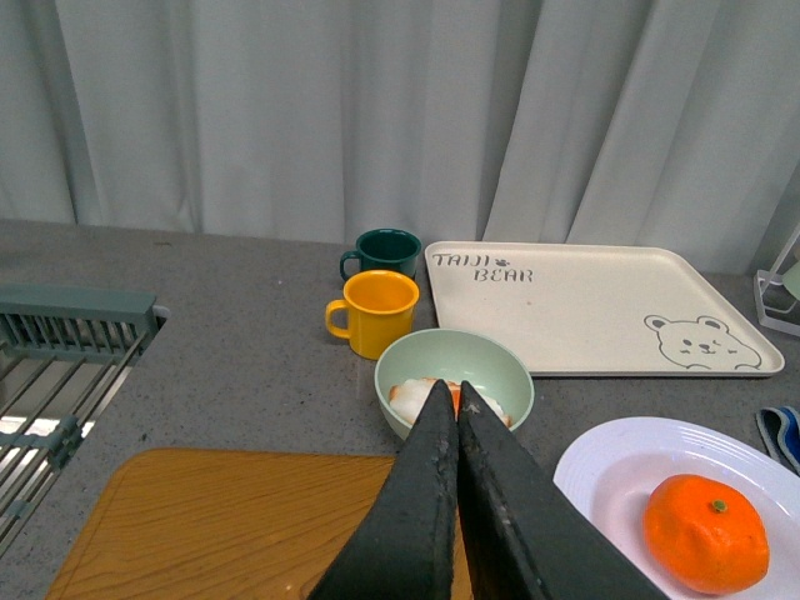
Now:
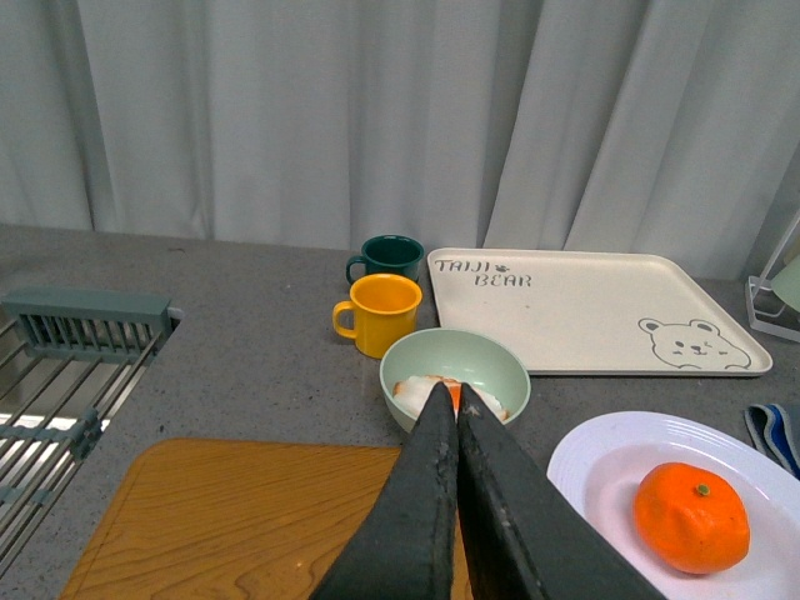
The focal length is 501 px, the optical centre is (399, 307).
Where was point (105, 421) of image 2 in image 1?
[88, 425]
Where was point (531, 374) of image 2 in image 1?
[534, 375]
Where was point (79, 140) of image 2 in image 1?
[58, 129]
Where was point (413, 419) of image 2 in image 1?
[408, 425]
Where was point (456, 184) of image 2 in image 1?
[455, 175]
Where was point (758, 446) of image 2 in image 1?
[771, 453]
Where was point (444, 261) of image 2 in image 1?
[442, 255]
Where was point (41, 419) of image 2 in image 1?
[23, 420]
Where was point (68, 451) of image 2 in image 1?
[46, 461]
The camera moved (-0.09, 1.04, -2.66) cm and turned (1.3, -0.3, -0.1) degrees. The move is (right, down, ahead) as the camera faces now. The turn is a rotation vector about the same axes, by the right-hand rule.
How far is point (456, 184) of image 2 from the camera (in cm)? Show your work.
Same point in image 1: (455, 175)
Lens distortion: small
With the camera's turn undone = (455, 175) rotated by (-1.3, 0.3, 0.1) degrees = (458, 187)
Parallax in y = 187 - 184 = 3 px, too small to triangulate
Estimated depth: about 69.5 cm
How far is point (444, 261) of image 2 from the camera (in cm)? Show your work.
Same point in image 1: (442, 255)
Lens distortion: small
With the camera's turn undone = (442, 255) rotated by (-1.3, 0.3, 0.1) degrees = (445, 267)
Parallax in y = 267 - 261 = 6 px, too small to triangulate
Estimated depth: about 73.4 cm
